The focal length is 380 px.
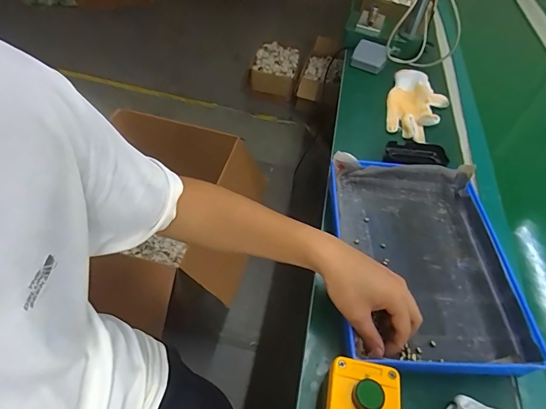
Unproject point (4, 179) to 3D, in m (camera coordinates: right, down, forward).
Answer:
(-0.168, -0.016, 0.242)

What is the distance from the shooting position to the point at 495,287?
504 millimetres

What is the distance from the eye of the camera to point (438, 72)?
2.826 feet

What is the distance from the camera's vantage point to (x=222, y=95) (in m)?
2.166

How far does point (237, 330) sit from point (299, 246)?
0.895 metres

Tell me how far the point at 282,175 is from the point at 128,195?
130.9 centimetres

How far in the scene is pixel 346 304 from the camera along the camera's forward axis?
0.412 meters

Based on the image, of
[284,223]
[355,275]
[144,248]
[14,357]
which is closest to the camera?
[14,357]

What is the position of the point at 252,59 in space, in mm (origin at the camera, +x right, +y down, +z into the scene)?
(-109, -780, 2023)

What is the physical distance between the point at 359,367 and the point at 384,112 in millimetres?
573

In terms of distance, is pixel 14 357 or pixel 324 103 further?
pixel 324 103

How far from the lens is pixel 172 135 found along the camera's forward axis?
4.126 ft

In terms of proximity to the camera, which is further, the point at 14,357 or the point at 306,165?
the point at 306,165

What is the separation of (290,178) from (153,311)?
0.991 metres

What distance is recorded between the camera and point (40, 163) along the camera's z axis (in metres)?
0.265

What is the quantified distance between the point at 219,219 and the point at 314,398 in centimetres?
22.9

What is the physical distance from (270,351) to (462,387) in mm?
943

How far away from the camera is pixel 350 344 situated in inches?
16.16

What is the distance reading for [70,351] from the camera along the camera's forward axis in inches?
15.94

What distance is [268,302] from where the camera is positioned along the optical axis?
132.7 centimetres

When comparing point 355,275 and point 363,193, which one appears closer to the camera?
point 355,275

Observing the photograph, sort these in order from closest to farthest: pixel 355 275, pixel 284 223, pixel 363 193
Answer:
pixel 355 275 → pixel 284 223 → pixel 363 193

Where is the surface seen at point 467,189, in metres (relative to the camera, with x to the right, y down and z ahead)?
(0.315, -0.024, 0.594)
